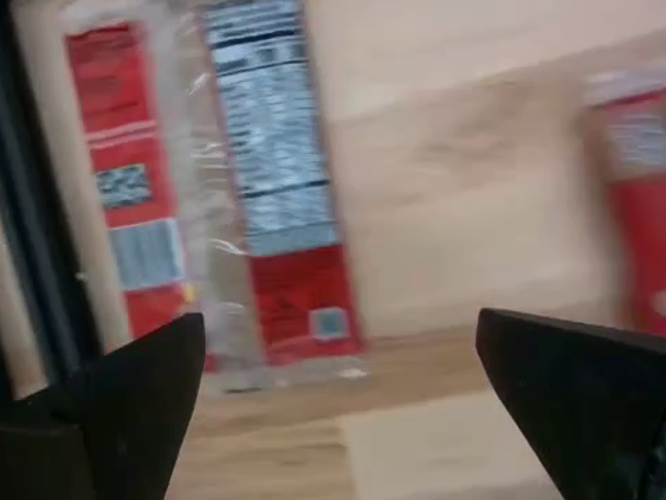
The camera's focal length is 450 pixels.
[request] do i go right to grab the nutrition-label packet located at (255, 35)?
[1] Yes
[2] No
[reply] [2] No
[request] Along the line the hand is pointing, how far ahead of the fingertips does the nutrition-label packet located at (255, 35) lie?
[1] 0.064 m
[2] 0.105 m
[3] 0.040 m
[reply] [2] 0.105 m
